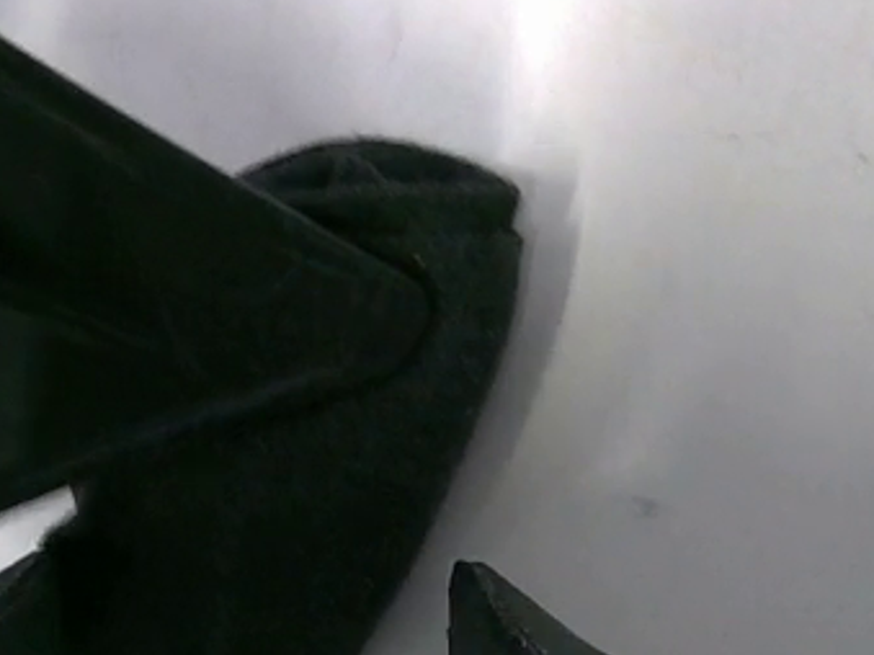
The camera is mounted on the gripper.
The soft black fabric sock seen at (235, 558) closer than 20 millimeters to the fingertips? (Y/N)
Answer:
Y
